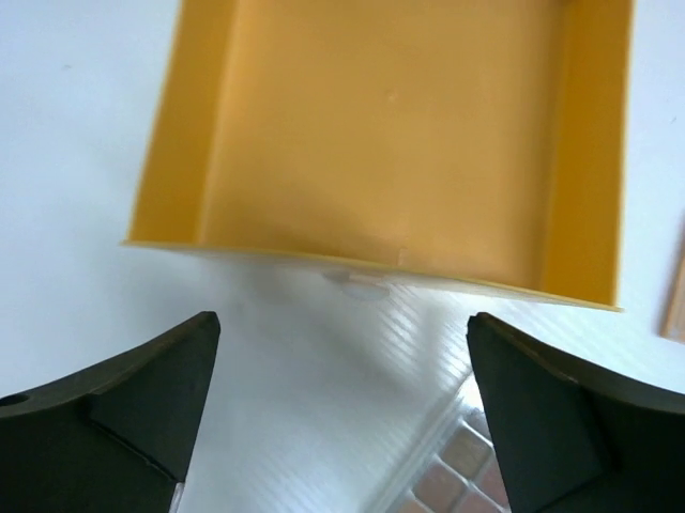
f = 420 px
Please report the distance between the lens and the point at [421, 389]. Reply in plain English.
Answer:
In this image, the depth of the point at [421, 389] is roughly 20.6 cm.
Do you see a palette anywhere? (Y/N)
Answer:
Y.
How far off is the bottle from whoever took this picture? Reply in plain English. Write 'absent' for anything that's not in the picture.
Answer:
absent
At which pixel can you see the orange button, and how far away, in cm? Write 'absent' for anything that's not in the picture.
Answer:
absent
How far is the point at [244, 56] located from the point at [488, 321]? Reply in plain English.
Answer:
In the real scene, the point at [244, 56] and the point at [488, 321] are separated by 19.0 cm, point to point.
